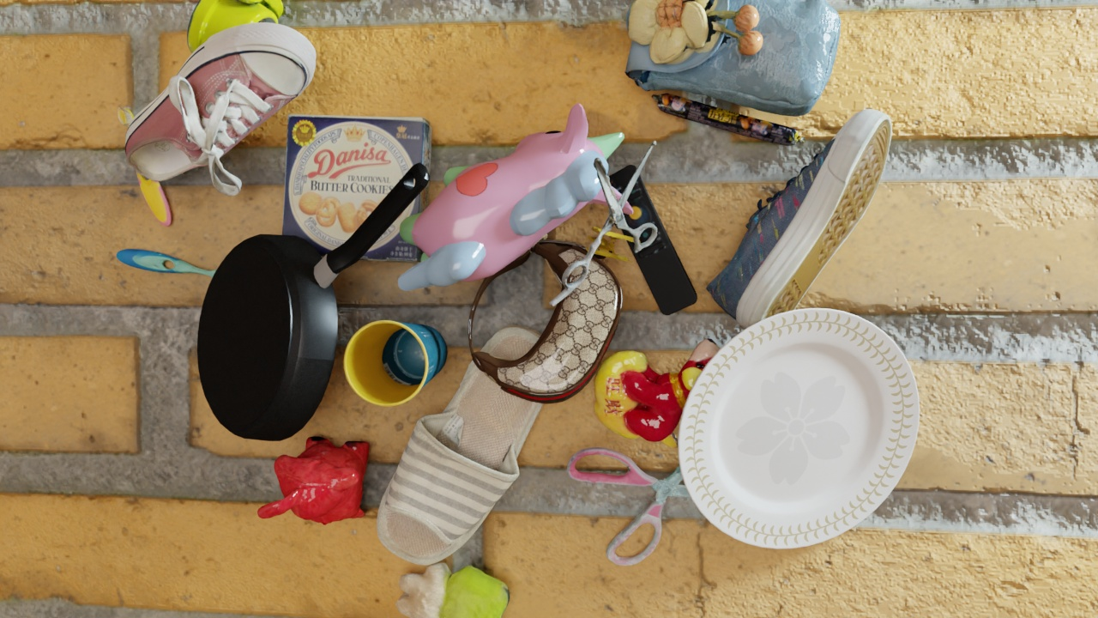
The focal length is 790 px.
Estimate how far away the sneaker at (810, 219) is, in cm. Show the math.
Edge pixels: (882, 112), (732, 317)
Actual span across the view ≈ 24.2 cm
Apparent span = sqrt((882 - 732)^2 + (317 - 112)^2) = 254 px
Depth = focal length * actual span / apparent span = 790 * 24.2 / 254 = 75.3 cm
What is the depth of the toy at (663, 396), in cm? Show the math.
Edge pixels: (597, 417), (718, 348)
Actual span across the view ≈ 13.6 cm
Apparent span = sqrt((718 - 597)^2 + (417 - 348)^2) = 139 px
Depth = focal length * actual span / apparent span = 790 * 13.6 / 139 = 77.3 cm
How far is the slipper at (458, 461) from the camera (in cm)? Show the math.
Edge pixels: (538, 336), (381, 543)
Actual span across the view ≈ 26.4 cm
Apparent span = sqrt((538 - 381)^2 + (543 - 336)^2) = 260 px
Depth = focal length * actual span / apparent span = 790 * 26.4 / 260 = 80.2 cm
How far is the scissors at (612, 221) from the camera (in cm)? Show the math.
Edge pixels: (655, 142), (552, 305)
Actual span across the view ≈ 17.5 cm
Apparent span = sqrt((655 - 552)^2 + (305 - 142)^2) = 193 px
Depth = focal length * actual span / apparent span = 790 * 17.5 / 193 = 71.6 cm
